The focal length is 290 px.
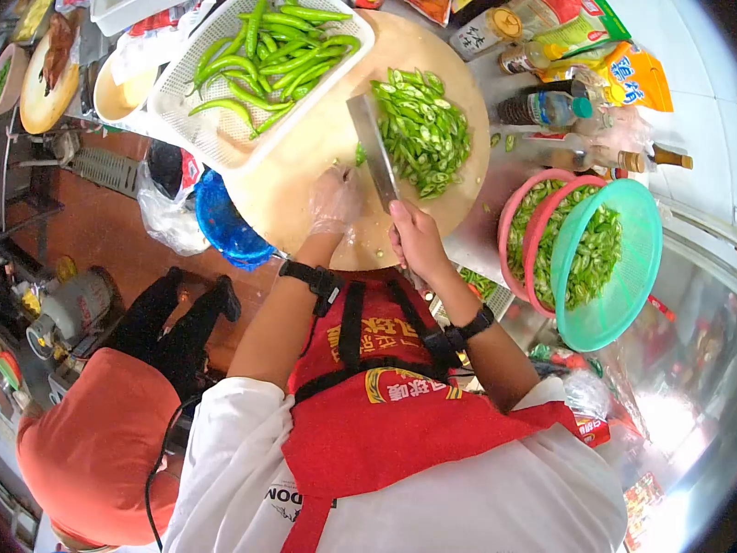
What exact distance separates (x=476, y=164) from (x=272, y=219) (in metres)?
0.374

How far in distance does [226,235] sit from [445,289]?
0.881 meters

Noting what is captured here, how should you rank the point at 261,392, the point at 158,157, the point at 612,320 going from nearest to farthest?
1. the point at 261,392
2. the point at 612,320
3. the point at 158,157

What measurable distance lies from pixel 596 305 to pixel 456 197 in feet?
1.147

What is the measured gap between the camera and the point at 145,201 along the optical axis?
889mm

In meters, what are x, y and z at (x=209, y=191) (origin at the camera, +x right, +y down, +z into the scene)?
(-0.569, -0.304, 0.873)

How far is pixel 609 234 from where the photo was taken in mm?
362

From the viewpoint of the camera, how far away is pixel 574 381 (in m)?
0.622

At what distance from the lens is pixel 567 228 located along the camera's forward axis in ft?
1.068

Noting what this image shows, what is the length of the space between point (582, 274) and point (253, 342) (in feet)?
1.687

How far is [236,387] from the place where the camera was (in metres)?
0.271

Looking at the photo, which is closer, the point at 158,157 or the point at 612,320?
the point at 612,320

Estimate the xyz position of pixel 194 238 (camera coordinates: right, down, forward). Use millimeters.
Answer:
(-820, -178, 1149)

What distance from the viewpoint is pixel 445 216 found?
0.499 meters

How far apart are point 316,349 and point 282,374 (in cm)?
10.9

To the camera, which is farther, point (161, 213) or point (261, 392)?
point (161, 213)

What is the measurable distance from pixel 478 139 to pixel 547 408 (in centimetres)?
44.1

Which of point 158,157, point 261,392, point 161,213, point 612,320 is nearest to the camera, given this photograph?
point 261,392

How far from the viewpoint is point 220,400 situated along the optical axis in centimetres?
26.2

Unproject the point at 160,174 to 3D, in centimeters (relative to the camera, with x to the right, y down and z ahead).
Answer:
(-81.3, -40.2, 84.4)

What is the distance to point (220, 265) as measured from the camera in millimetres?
1409

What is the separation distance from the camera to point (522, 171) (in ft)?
1.706

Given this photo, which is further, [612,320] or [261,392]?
[612,320]
